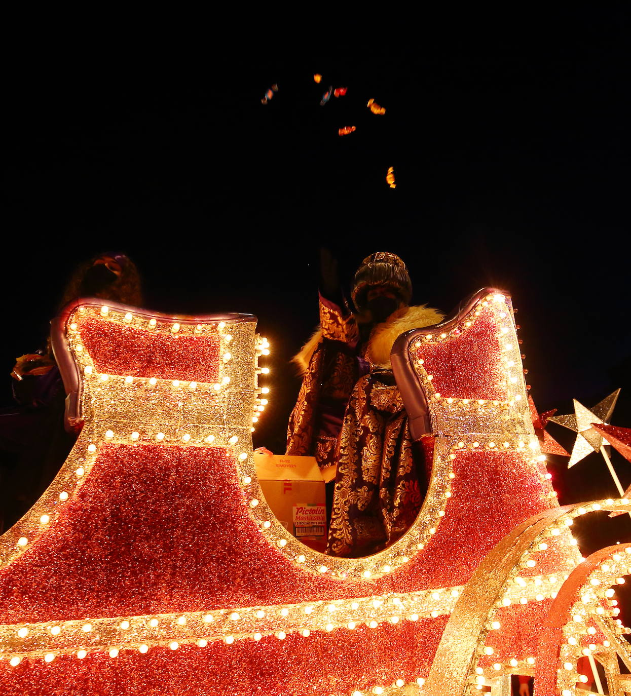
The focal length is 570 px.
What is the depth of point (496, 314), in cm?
229.1
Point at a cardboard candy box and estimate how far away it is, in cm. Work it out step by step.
Position in the image: (295, 495)
Edge pixels: (273, 454), (324, 550)
Size in pixels = sqrt((324 - 273)**2 + (550 - 454)**2) = 109 px
Actual size ~ 47.7 cm
Distance from the camera = focal length * actual size / size in pixels = 570 * 47.7 / 109 = 249.4 cm
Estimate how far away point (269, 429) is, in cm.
421.8
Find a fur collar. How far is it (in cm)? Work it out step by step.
Position in the image: (378, 335)
Edge pixels: (293, 362), (442, 314)
Size in pixels = sqrt((442 - 293)**2 + (362 - 314)**2) = 157 px
Actual size ~ 85.2 cm
Distance from the camera = focal length * actual size / size in pixels = 570 * 85.2 / 157 = 309.3 cm
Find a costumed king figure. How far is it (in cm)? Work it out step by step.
Position in the image: (362, 407)
Edge pixels: (362, 262), (362, 554)
Size in pixels = 554 - 262 = 292 px
Actual size ~ 137.5 cm
Distance from the camera = focal length * actual size / size in pixels = 570 * 137.5 / 292 = 268.4 cm
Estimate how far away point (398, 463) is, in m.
2.30
